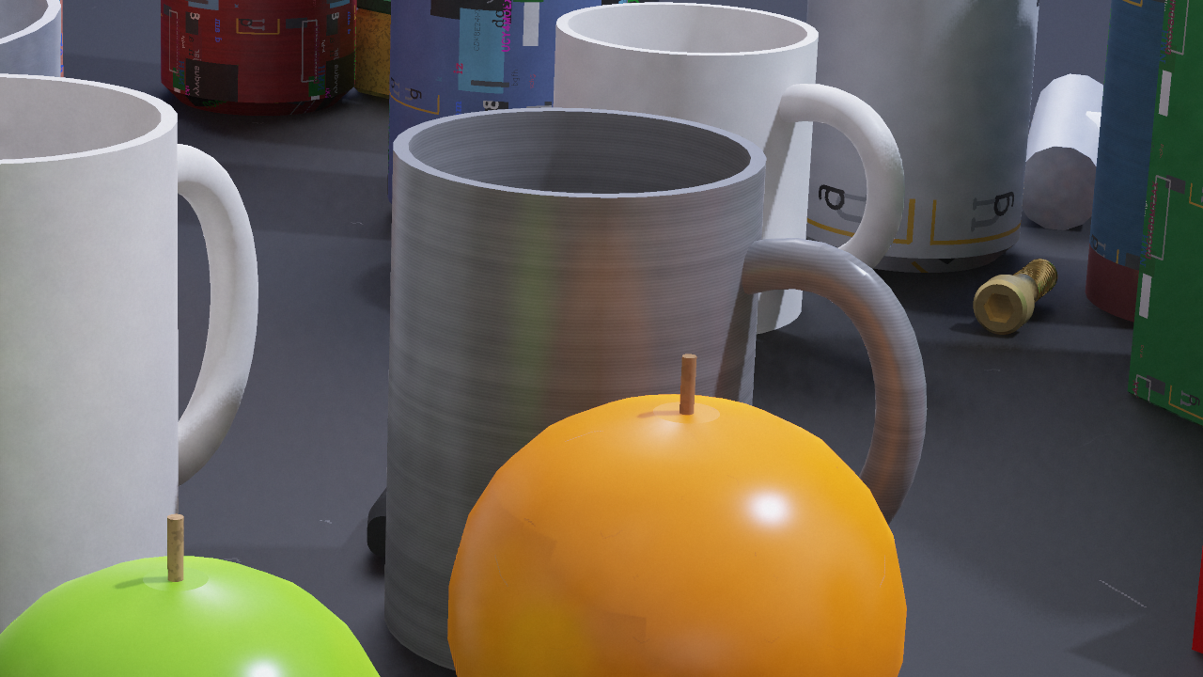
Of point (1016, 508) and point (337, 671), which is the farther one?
point (1016, 508)

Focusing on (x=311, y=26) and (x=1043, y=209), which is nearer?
(x=1043, y=209)

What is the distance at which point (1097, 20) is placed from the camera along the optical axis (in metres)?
1.259

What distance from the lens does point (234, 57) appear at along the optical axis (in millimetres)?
1020

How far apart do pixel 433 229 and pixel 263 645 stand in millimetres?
138

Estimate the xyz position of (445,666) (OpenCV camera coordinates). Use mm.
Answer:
(-31, 65, 589)

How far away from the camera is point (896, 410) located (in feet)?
1.881

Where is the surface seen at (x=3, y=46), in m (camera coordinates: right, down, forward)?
(-0.136, -0.066, 0.679)

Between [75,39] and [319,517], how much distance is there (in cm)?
51.7

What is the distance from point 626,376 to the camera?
0.565m

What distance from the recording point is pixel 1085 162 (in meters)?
0.921

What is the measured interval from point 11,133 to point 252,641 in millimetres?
181

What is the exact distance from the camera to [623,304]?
560 mm

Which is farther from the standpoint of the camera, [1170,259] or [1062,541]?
[1170,259]

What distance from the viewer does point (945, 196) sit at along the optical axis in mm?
863

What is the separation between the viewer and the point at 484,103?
0.870 m

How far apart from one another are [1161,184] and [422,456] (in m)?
0.252

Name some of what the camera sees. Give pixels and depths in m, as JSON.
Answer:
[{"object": "bolt", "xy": [1013, 296], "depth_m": 0.814}]
